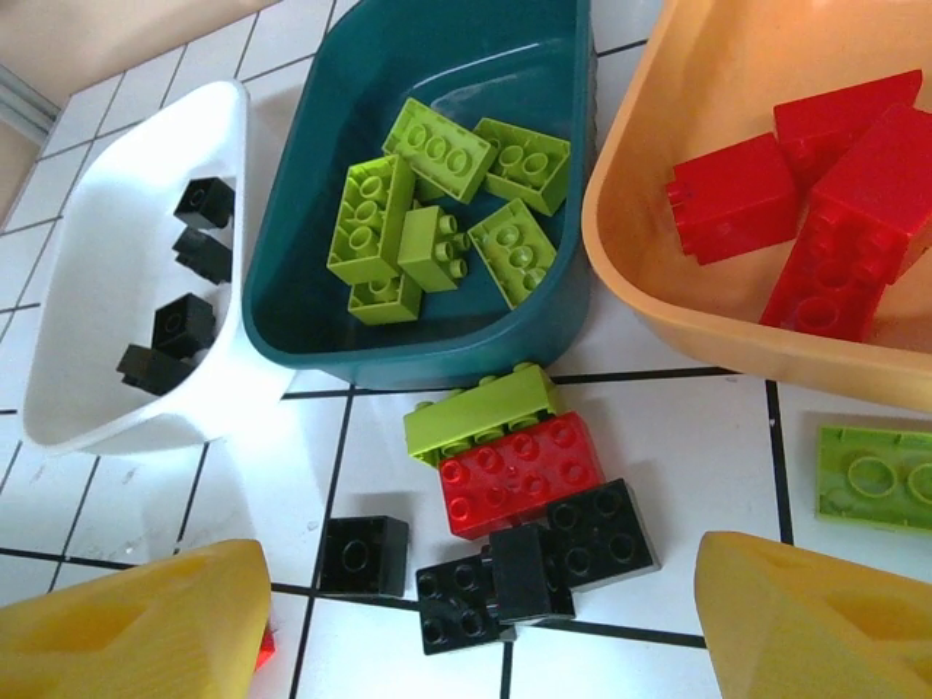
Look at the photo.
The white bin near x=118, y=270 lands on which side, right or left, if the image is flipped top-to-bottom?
left
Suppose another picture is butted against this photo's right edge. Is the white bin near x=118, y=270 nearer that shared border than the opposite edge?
no
